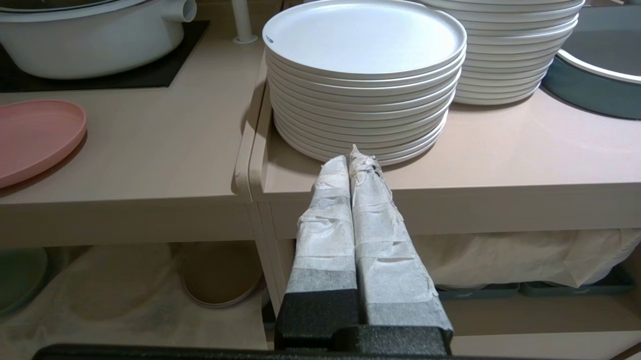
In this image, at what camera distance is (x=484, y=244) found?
24.60 inches

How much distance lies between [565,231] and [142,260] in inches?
36.94

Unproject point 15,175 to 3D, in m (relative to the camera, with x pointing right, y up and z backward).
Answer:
(-0.361, 0.007, -0.374)

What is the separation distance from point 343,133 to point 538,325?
0.709 meters

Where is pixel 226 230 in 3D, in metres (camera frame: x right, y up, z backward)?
(-0.123, -0.063, -0.414)

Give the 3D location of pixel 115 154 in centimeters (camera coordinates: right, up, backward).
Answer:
(-27.6, 3.6, -42.5)

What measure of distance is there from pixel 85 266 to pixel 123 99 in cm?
50.5

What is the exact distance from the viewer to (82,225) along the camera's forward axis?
391mm

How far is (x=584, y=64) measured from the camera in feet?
1.481

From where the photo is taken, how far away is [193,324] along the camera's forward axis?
2.290ft

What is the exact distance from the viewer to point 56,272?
2.568 feet

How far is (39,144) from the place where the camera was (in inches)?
17.40

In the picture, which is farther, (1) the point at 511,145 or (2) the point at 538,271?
(2) the point at 538,271

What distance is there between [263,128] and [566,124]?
422mm

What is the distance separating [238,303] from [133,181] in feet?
1.349

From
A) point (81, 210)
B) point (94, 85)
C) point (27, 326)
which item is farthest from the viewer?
point (27, 326)

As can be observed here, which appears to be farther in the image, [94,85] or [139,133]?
[94,85]

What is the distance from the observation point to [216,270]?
75.2 centimetres

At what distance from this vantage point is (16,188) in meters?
0.383

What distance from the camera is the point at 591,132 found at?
17.24 inches

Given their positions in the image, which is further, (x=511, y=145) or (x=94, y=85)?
(x=94, y=85)

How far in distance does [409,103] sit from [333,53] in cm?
9.8

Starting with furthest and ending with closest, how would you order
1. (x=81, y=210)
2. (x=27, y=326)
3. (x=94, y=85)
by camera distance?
(x=27, y=326), (x=94, y=85), (x=81, y=210)
